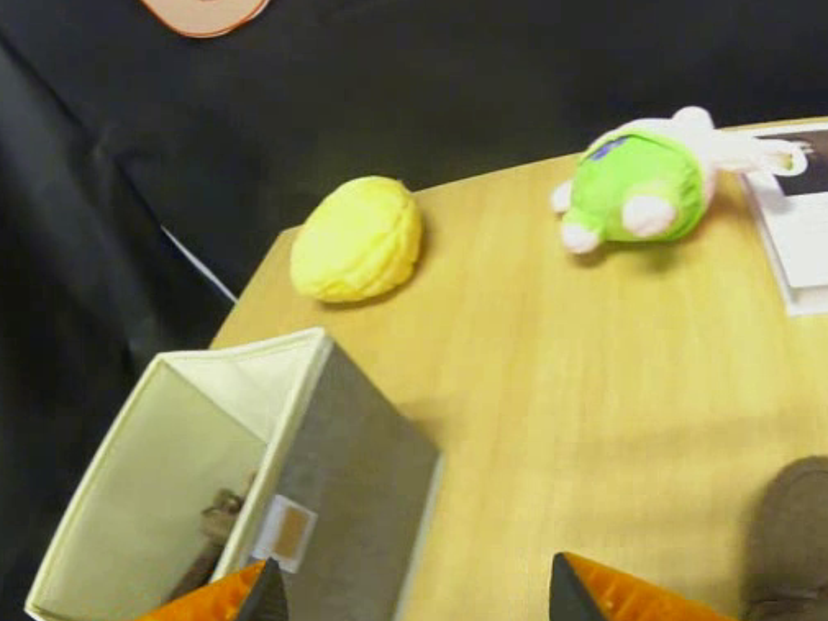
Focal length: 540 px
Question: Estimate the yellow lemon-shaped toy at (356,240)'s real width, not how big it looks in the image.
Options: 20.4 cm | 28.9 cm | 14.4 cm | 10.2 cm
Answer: 14.4 cm

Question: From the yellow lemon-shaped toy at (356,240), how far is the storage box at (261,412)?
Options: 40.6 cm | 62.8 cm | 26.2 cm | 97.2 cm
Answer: 26.2 cm

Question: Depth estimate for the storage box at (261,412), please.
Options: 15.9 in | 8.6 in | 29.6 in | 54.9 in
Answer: 15.9 in

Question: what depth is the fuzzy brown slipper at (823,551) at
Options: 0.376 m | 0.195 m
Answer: 0.195 m

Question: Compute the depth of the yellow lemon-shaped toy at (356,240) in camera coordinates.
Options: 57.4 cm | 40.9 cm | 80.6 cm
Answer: 57.4 cm

